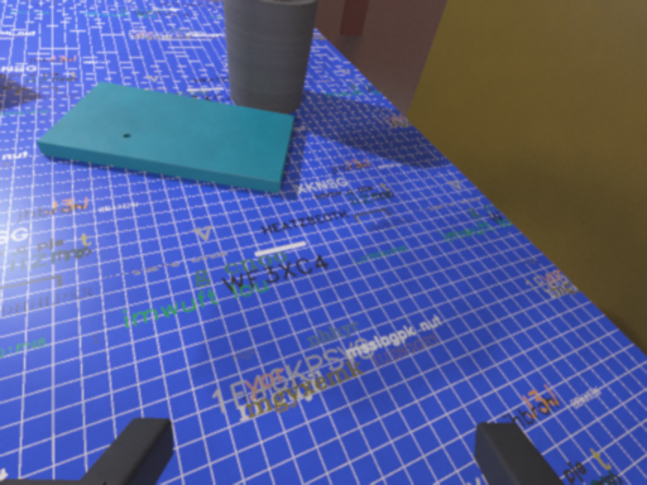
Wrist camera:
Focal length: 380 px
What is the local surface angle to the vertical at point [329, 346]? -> 90 degrees
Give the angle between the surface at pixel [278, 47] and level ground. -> 88 degrees
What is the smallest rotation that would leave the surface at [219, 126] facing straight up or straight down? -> 0 degrees
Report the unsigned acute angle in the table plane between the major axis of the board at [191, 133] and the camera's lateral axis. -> 3 degrees
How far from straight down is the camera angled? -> 43 degrees
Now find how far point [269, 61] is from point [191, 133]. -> 8 cm
